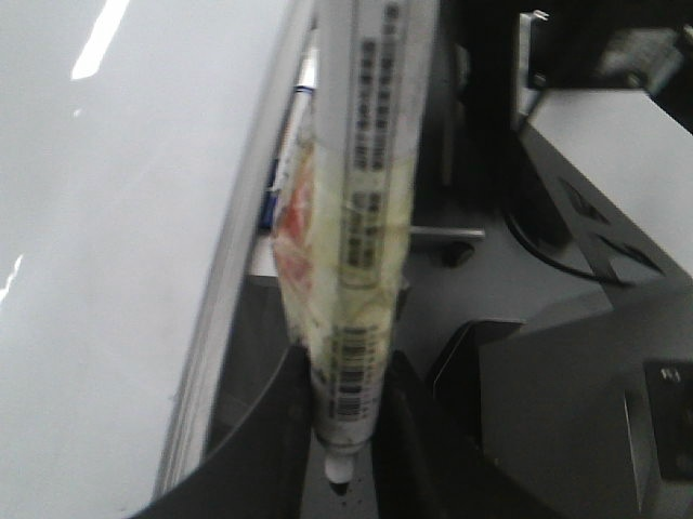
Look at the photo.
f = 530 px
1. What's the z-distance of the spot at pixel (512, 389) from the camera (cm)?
75.9
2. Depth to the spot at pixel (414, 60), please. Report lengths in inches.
2.5
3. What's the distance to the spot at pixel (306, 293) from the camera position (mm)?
87
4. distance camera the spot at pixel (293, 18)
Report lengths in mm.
355
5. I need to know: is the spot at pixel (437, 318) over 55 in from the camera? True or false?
false
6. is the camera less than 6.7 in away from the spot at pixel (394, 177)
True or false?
true
